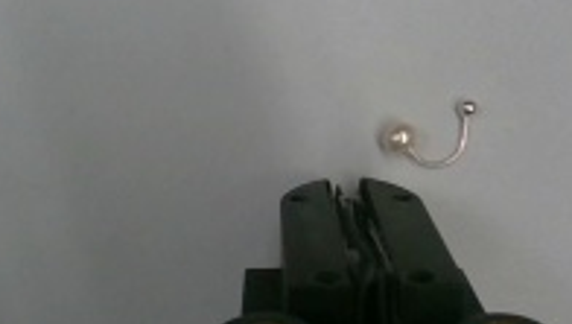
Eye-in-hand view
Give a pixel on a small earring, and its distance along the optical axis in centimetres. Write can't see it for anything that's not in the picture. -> 398,138, 11.4 cm
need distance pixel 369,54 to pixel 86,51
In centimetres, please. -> about 5.2 cm
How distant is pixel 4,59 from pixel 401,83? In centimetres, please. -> about 7.3 cm
